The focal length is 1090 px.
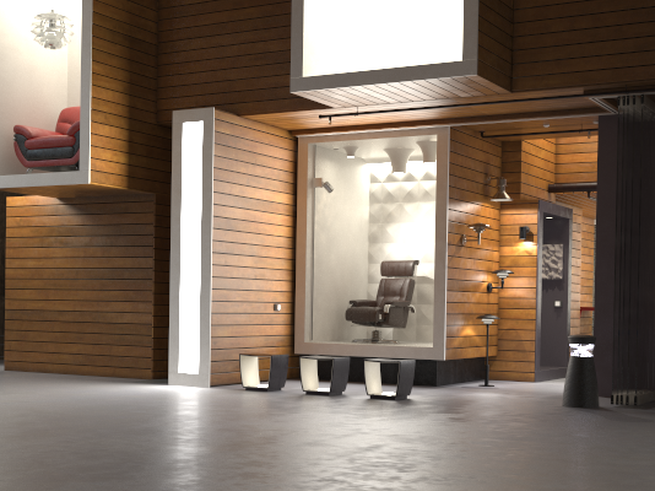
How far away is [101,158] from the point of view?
12.2 metres

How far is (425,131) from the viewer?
12727 mm

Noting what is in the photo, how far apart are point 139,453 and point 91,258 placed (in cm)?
719

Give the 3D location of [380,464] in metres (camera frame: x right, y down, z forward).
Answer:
(0.31, 1.29, 6.32)

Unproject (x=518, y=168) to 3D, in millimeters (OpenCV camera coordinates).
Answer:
(2429, -969, 13960)

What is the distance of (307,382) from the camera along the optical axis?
37.1 feet

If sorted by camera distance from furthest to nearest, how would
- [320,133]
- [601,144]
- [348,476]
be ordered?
[320,133], [601,144], [348,476]

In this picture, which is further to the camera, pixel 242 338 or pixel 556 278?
pixel 556 278

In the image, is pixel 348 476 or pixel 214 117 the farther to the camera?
pixel 214 117

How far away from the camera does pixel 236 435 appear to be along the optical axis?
300 inches

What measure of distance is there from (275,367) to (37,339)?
3948 mm

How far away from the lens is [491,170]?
45.1 ft

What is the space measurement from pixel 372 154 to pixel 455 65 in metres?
4.22

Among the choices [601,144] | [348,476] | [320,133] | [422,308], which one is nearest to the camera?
[348,476]

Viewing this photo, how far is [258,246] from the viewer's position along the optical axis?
1281cm

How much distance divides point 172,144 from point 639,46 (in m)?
5.13

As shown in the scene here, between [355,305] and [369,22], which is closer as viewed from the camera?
[369,22]

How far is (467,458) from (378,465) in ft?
2.26

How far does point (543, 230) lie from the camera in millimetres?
15072

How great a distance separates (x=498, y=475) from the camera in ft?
19.6

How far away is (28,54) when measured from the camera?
13289 mm

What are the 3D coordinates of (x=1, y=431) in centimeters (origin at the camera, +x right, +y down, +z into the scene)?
(-230, 131, 757)

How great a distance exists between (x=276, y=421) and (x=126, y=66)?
18.6ft
